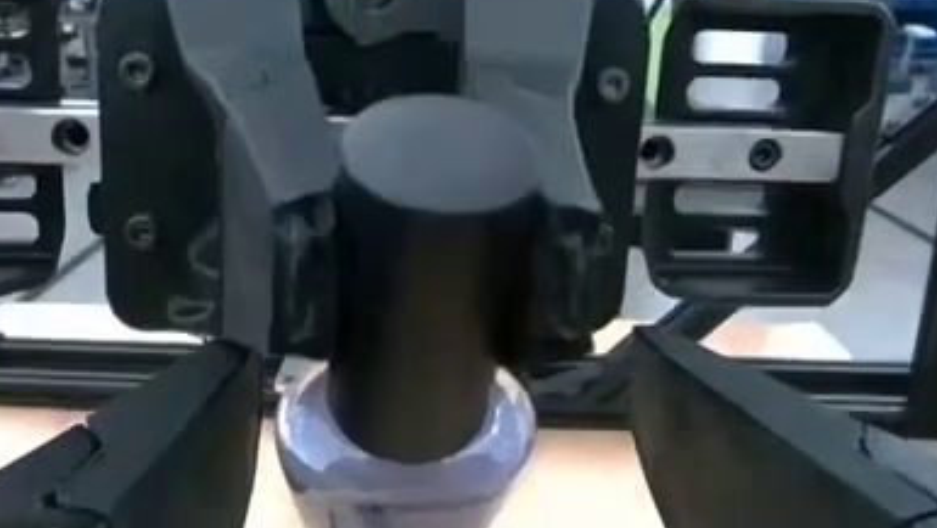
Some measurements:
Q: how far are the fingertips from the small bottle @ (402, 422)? Roughly 0.041m.
